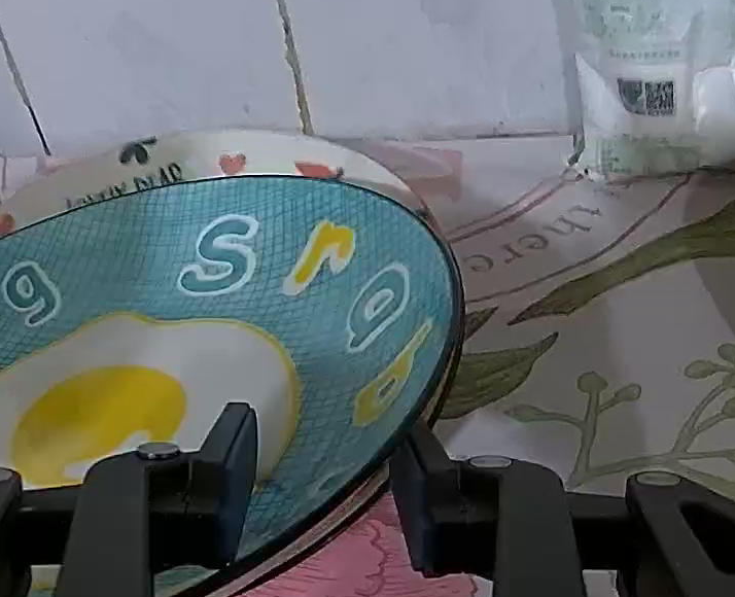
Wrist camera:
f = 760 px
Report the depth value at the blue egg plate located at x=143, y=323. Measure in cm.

The blue egg plate located at x=143, y=323 sits about 20.6 centimeters away.

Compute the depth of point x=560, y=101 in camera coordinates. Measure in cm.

Its depth is about 33.5 centimeters.

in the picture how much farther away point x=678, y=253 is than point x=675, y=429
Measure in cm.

By about 5.1 centimeters.

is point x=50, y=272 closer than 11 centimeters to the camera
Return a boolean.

False

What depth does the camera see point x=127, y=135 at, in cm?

That's 38.1 centimeters.

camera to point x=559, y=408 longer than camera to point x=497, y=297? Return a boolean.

False

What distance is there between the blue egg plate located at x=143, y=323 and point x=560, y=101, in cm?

Roughly 22.0 centimeters in a straight line.

